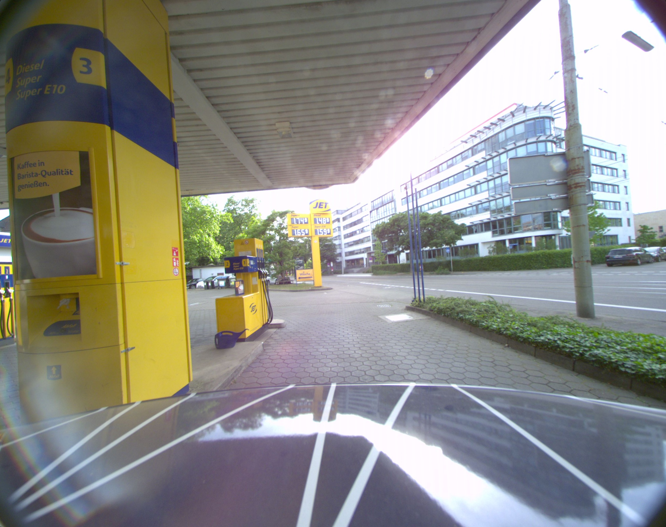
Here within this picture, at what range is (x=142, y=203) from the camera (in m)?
2.31

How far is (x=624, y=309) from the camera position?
24.3ft

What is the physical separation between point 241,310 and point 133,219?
277 centimetres

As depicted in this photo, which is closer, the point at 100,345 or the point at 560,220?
the point at 100,345

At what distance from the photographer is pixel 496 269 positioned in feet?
89.2

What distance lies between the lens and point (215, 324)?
4.61m

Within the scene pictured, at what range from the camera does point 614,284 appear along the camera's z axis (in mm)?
12260

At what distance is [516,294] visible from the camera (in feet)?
37.9

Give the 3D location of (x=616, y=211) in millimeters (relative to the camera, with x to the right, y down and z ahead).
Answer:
(52299, -9997, 43351)

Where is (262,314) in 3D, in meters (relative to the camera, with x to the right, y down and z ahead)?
(-1.80, 1.22, 5.91)

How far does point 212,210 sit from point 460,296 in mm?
35277

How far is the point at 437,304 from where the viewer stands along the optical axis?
25.8ft

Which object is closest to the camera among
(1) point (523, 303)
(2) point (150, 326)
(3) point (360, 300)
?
(2) point (150, 326)

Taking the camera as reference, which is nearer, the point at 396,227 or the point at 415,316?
the point at 415,316

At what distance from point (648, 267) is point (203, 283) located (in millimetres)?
42577

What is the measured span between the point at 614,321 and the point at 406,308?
5553 millimetres

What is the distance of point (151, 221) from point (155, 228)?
0.26ft

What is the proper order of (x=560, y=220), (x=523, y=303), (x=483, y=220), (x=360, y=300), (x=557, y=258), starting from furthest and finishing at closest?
1. (x=483, y=220)
2. (x=560, y=220)
3. (x=557, y=258)
4. (x=360, y=300)
5. (x=523, y=303)

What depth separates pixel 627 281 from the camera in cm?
1294

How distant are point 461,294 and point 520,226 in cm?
3506

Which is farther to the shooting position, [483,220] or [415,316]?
[483,220]

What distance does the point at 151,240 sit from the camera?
239 centimetres

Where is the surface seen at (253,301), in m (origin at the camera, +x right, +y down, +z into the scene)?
(-1.83, 0.80, 5.34)
